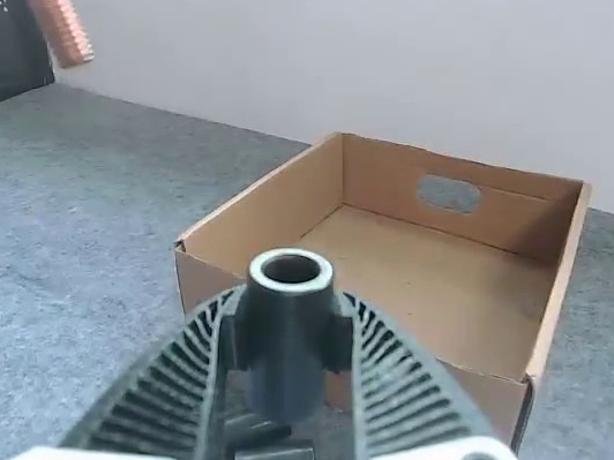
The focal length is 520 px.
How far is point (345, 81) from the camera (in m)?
0.54
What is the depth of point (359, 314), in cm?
11.9
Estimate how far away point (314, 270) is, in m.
0.12
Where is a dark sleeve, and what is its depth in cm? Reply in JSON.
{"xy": [289, 326], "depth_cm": 11.3}
